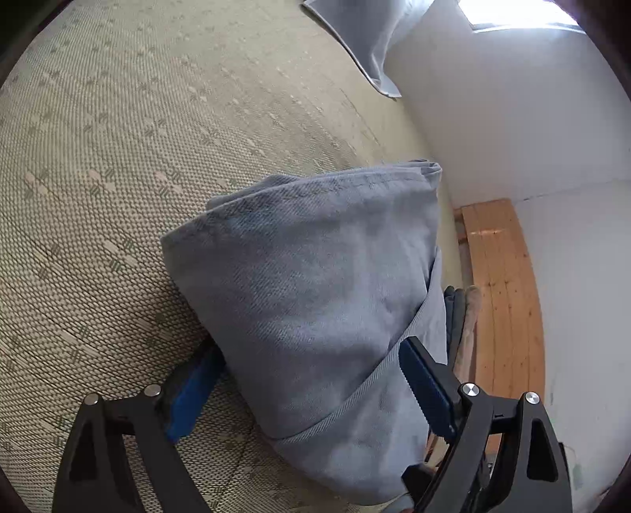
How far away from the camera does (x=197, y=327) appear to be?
0.11 m

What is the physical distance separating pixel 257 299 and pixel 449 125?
1.48 m

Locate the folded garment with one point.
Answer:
[327,307]

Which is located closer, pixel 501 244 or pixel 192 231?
pixel 192 231

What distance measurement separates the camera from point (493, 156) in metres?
1.08

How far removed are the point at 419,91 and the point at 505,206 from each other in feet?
3.23

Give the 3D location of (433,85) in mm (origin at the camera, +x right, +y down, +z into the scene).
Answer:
(621, -949, 862)

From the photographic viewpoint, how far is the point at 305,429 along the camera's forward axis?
0.317 feet

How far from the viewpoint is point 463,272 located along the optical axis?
49.68 inches

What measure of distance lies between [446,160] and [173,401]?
1618mm

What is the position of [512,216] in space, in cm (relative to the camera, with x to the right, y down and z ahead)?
(134.3, -36.6, 119.5)

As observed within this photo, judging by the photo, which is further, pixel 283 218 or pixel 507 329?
pixel 507 329

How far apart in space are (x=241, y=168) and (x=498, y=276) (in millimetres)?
1469

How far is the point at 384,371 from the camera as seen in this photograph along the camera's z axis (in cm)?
12.2

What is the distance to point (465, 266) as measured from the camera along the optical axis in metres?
1.27

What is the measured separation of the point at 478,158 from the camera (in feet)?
3.72

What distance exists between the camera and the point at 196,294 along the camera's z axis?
0.281ft

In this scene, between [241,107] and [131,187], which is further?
[241,107]
